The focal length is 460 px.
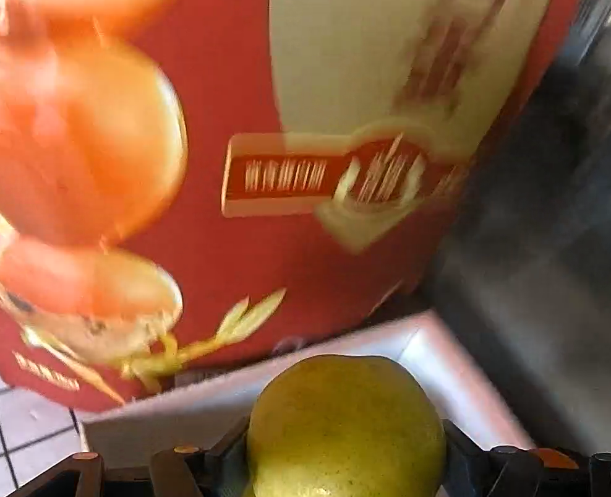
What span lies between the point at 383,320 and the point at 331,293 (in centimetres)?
5.3

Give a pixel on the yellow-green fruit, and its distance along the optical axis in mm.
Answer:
(346, 452), 99 mm

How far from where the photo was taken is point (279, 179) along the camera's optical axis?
0.15 meters

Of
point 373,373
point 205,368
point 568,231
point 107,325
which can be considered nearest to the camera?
point 373,373

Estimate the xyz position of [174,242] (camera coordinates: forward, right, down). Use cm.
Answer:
(15.5, -4.5, -0.3)

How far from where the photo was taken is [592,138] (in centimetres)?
24.1

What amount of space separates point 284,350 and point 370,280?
0.173 ft

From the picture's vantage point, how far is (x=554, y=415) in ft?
0.78

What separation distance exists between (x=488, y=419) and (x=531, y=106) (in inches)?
7.88

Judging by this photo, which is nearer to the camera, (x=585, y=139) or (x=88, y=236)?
(x=88, y=236)

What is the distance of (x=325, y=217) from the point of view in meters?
0.17

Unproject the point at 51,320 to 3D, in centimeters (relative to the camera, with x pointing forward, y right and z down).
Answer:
(17.0, -10.6, 2.6)

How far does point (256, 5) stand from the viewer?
11.3cm

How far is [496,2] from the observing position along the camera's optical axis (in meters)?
0.14

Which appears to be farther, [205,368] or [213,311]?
[205,368]

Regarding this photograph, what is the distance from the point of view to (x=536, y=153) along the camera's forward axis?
0.906 ft

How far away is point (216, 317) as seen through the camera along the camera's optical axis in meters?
0.18

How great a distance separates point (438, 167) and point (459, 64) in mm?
44
